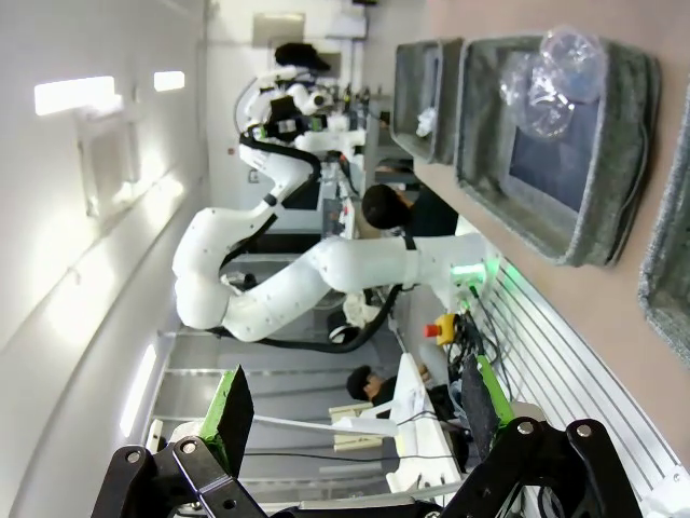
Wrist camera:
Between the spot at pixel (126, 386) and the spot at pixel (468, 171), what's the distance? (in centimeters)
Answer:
Going straight from the spot at pixel (126, 386) to the spot at pixel (468, 171) covers 313 cm.
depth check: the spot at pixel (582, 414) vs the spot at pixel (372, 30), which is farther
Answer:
Seen from the camera, of the spot at pixel (582, 414) and the spot at pixel (372, 30) the further one is the spot at pixel (372, 30).
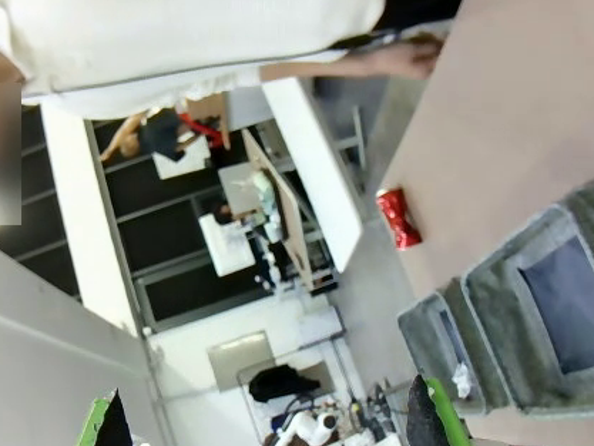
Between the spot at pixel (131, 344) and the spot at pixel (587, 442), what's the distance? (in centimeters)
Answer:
Going straight from the spot at pixel (131, 344) to the spot at pixel (587, 442) covers 496 cm.
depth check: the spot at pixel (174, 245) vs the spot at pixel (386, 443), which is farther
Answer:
Seen from the camera, of the spot at pixel (174, 245) and the spot at pixel (386, 443) the further one is the spot at pixel (174, 245).
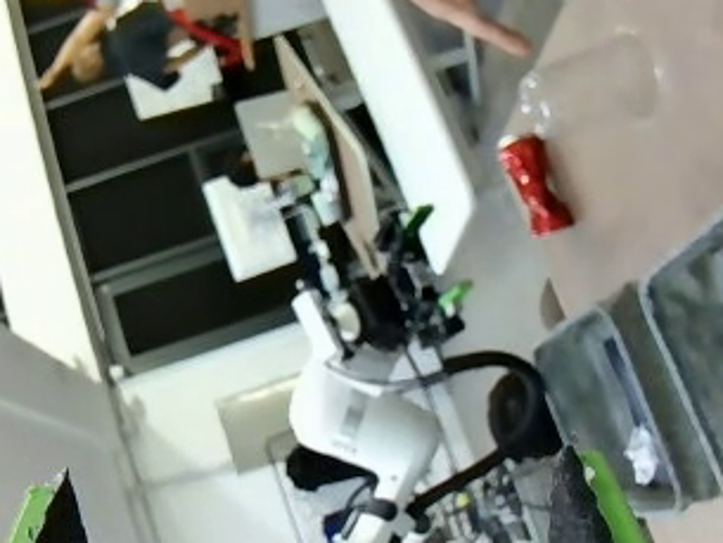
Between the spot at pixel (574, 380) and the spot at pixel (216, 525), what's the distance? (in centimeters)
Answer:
Going straight from the spot at pixel (574, 380) to the spot at pixel (216, 525) covers 473 cm.
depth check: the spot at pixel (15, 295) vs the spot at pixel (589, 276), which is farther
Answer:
Seen from the camera, of the spot at pixel (15, 295) and the spot at pixel (589, 276) the further one is the spot at pixel (15, 295).
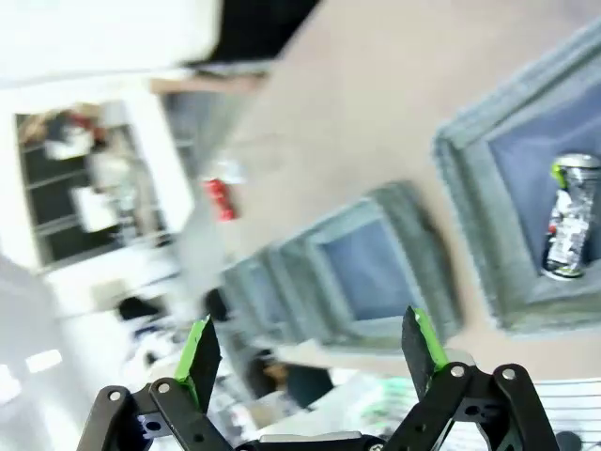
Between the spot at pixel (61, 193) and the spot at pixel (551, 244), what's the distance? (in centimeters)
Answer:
Going straight from the spot at pixel (61, 193) to the spot at pixel (551, 244) covers 554 cm.
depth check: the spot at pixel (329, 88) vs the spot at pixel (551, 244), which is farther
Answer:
Seen from the camera, of the spot at pixel (329, 88) and the spot at pixel (551, 244) the further one is the spot at pixel (329, 88).
